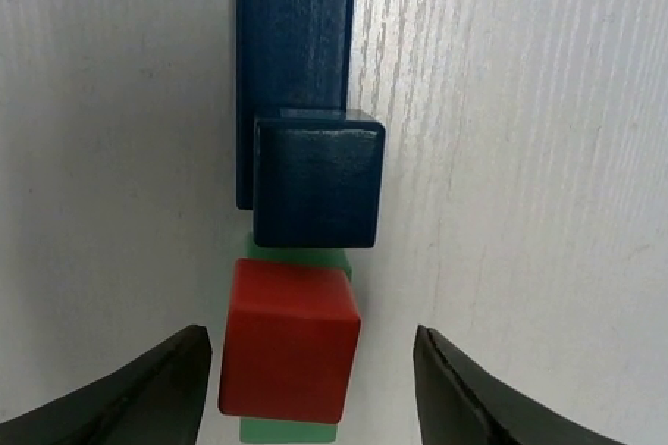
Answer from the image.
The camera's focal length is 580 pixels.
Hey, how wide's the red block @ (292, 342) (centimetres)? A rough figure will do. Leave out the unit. 3
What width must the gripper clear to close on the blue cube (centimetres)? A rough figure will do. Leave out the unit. 3
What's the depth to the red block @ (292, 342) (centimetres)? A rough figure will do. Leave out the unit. 13
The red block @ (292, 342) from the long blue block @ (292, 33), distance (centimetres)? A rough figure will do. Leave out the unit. 8
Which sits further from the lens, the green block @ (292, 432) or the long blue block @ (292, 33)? green block
